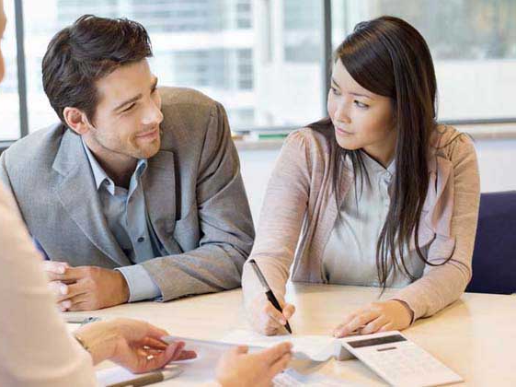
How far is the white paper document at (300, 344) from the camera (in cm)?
148.7
